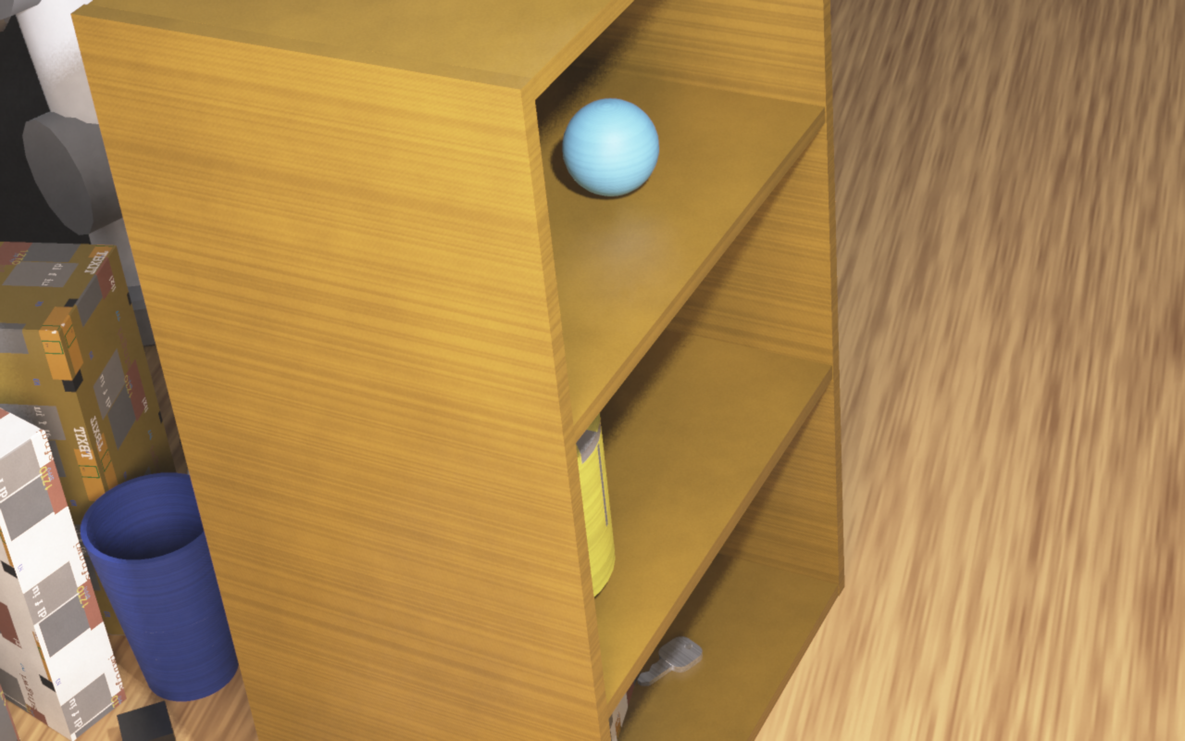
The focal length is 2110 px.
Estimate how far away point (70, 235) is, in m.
2.37
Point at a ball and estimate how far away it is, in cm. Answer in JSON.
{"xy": [610, 147], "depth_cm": 84.7}
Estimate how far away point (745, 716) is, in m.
1.01
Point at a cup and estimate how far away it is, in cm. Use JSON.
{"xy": [165, 588], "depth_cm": 101.2}
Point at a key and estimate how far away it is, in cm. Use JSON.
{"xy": [673, 659], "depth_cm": 104.4}
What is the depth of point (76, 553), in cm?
101.1
